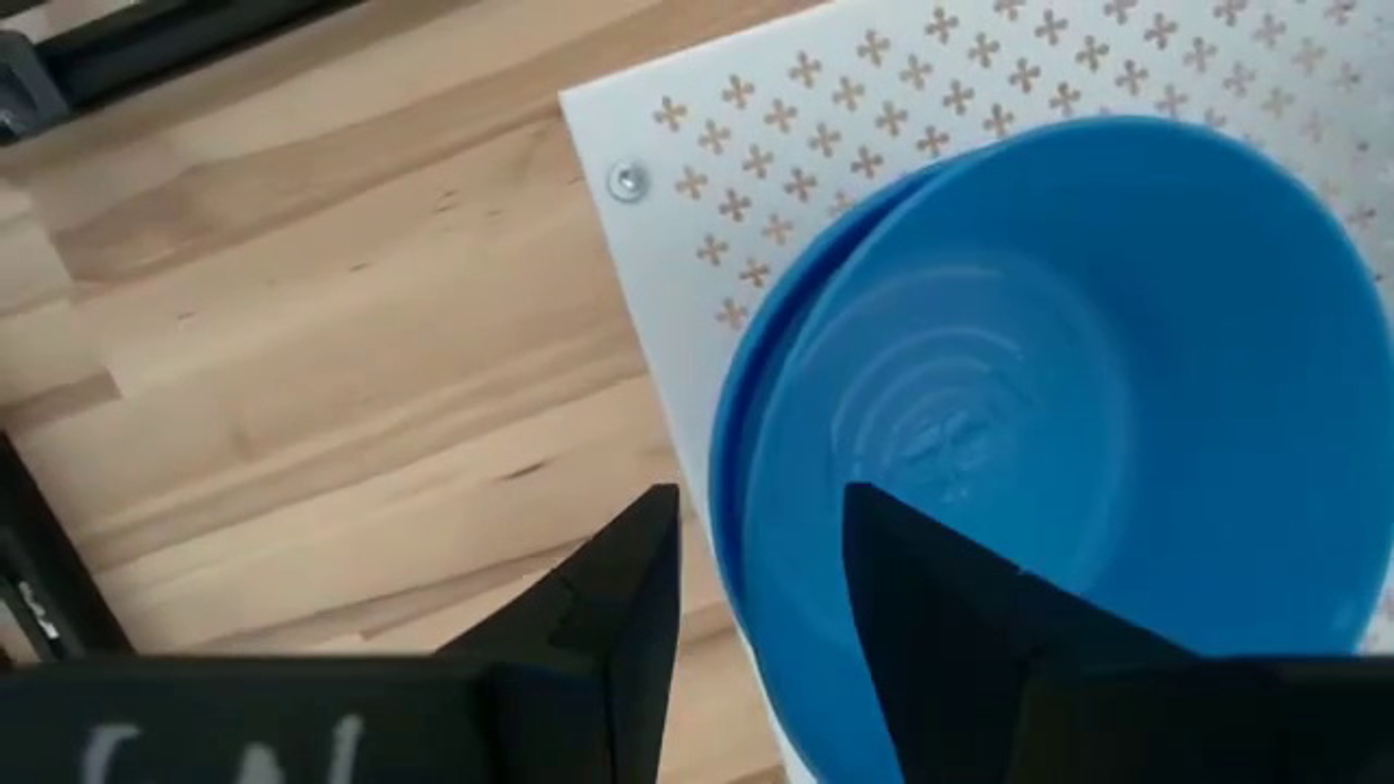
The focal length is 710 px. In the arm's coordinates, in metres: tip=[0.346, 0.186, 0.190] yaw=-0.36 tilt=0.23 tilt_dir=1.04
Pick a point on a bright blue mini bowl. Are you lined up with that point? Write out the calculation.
Bright blue mini bowl: pixel (1072, 349)
Going straight down, the gripper lands at: (756, 494)
Offset right in the picture: about 0.076 m
Offset up in the picture: about 0.023 m
Picture right, in the arm's axes = (cos(yaw), sin(yaw)) = (cos(-0.36), sin(-0.36)) = (0.936, -0.352)
Picture up, in the arm's axes = (-sin(yaw), cos(yaw)) = (0.352, 0.936)
Move = offset right * picture right + offset up * picture up = 0.076 * (0.936, -0.352) + 0.023 * (0.352, 0.936) = (0.079, -0.005) m
Goal = tip + move = (0.346, 0.186) + (0.079, -0.005) = (0.425, 0.181) m
Distance to move = sqrt(0.079^2 + (-0.005)^2) = 0.079 m
Lined up (within 0.02 m)? 0.079 >= 0.02, so no
